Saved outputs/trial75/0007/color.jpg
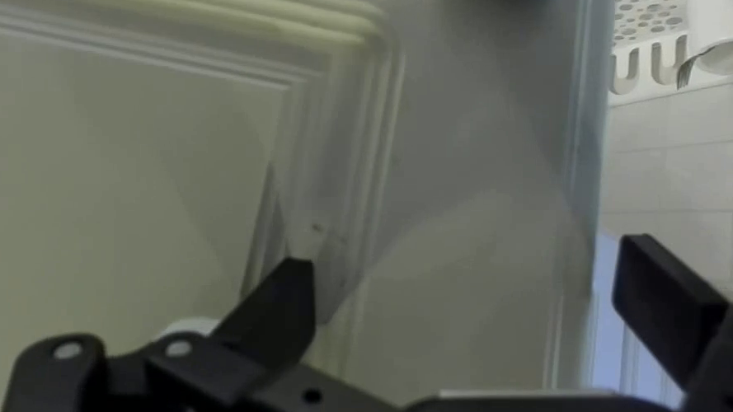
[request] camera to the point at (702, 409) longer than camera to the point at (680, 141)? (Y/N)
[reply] N
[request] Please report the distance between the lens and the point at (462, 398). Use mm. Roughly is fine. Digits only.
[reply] 98
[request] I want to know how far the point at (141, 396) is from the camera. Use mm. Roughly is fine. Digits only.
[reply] 98
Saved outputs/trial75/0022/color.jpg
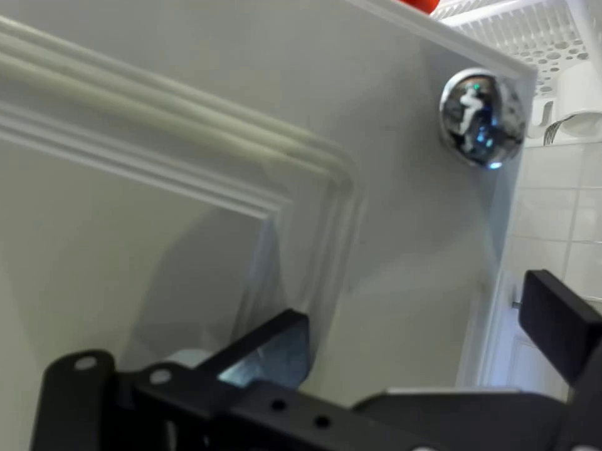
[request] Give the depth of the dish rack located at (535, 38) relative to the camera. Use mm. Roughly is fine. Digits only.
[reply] 743
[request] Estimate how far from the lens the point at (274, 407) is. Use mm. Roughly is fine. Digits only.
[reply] 89
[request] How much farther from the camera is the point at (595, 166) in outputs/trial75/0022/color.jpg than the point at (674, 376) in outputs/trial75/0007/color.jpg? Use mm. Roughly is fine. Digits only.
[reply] 684
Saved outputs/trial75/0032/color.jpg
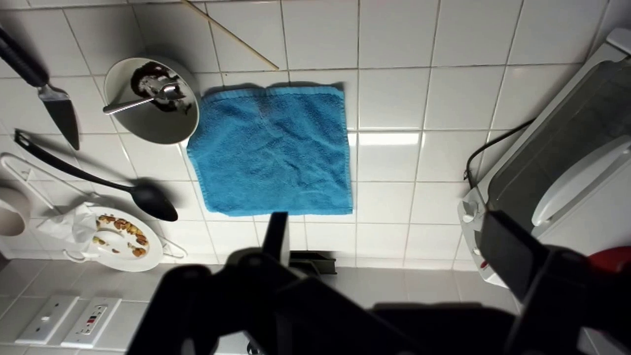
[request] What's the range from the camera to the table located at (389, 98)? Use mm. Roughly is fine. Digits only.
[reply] 599
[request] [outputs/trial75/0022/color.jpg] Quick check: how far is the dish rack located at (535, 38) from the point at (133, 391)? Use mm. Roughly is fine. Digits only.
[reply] 842
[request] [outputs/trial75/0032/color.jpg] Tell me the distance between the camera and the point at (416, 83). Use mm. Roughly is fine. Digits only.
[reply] 580
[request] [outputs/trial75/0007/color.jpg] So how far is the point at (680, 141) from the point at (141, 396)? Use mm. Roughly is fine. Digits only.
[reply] 978
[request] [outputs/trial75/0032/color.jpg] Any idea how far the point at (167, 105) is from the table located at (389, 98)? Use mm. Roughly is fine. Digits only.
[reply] 376
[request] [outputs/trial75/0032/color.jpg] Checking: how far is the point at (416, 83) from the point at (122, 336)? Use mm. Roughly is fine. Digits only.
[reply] 769
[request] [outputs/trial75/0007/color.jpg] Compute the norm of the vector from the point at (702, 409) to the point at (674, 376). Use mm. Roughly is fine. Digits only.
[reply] 59
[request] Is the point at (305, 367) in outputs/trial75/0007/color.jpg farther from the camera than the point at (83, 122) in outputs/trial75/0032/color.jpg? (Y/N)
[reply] N
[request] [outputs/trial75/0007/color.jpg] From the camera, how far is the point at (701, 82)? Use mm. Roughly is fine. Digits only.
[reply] 912
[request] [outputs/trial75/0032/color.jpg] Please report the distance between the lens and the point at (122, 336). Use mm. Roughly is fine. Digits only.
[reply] 762
